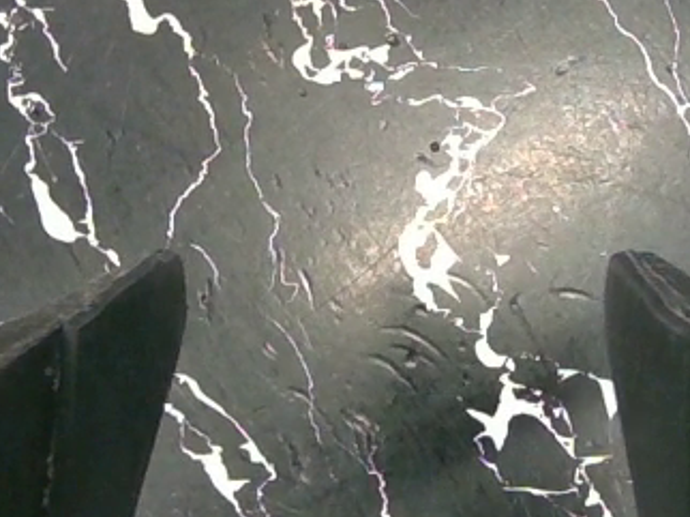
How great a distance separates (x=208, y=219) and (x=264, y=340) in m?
0.04

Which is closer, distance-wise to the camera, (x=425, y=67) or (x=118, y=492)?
(x=118, y=492)

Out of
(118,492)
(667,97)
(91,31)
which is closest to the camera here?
(118,492)

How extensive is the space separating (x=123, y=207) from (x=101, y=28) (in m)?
0.06

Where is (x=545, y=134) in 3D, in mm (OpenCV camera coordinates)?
(61, -38, 251)

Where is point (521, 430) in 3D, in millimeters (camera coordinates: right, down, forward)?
(52, 50, 251)

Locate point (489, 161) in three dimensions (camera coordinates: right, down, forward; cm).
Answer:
(4.4, -3.0, 25.4)

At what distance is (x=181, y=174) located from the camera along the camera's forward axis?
0.28 meters

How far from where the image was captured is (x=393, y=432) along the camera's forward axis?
26.0 centimetres

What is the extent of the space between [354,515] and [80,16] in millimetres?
185

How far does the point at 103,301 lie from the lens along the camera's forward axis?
11.7 centimetres

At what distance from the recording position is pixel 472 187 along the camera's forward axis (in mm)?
255

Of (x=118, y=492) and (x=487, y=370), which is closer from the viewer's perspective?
(x=118, y=492)

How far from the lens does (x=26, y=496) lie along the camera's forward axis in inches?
3.76

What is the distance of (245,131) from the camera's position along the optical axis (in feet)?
0.90

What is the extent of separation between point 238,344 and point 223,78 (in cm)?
8.5

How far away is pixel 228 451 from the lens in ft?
0.89

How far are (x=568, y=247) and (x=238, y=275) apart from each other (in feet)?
0.34

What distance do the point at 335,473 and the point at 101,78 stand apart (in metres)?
0.15

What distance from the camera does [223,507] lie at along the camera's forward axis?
0.27 meters

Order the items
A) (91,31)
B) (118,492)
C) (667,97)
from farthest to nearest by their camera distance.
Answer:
(91,31) > (667,97) > (118,492)

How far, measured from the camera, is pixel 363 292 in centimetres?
26.3

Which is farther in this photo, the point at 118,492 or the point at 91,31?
the point at 91,31
